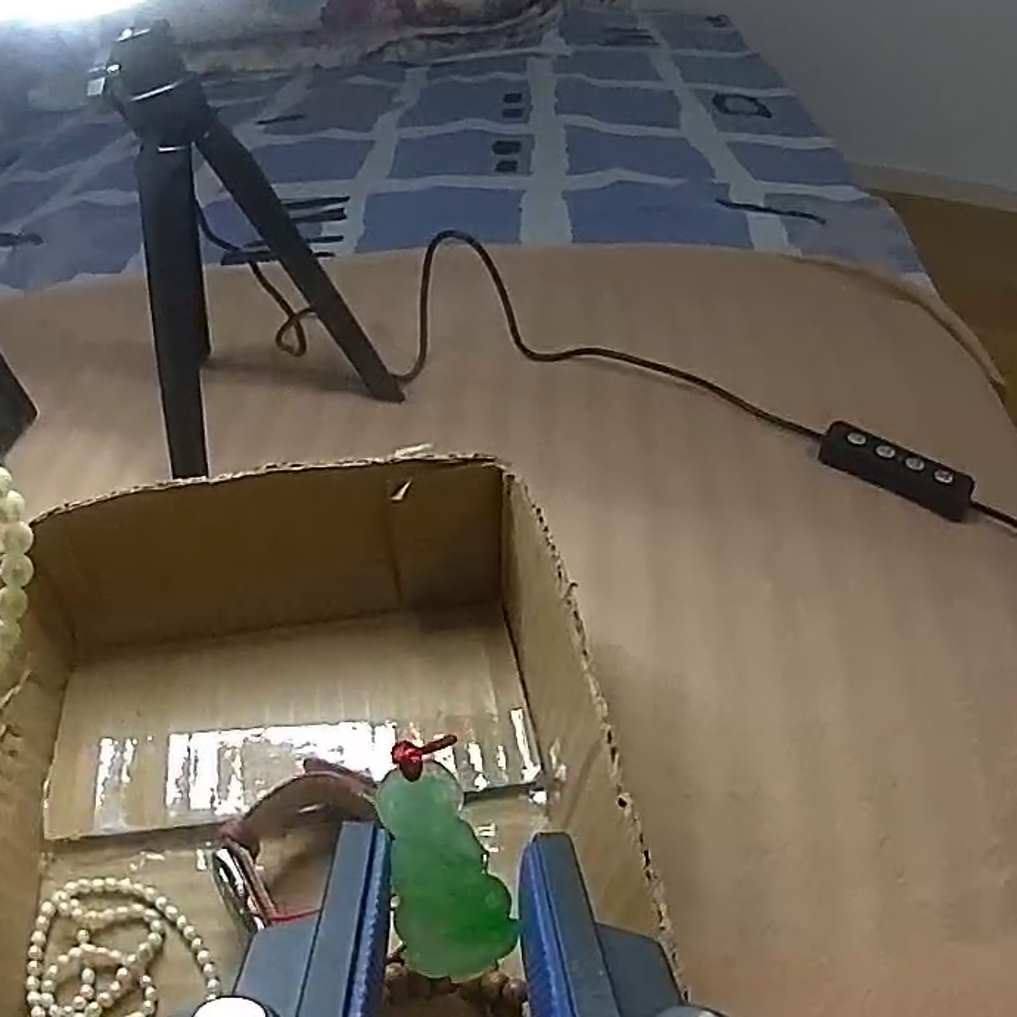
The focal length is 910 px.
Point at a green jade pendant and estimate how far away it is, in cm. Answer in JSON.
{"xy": [453, 917], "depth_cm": 12.4}
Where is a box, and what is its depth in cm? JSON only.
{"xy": [224, 631], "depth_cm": 31.3}
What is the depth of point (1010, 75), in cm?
118.6
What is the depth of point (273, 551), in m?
0.29
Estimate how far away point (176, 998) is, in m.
0.22
